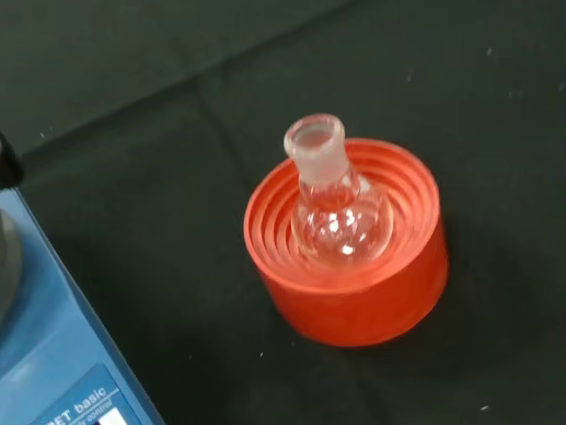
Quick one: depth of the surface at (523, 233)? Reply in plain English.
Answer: It's about 34.6 cm away.
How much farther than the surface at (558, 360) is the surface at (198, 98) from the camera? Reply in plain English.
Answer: Estimated 19.0 cm.
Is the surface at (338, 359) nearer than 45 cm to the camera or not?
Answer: Yes.
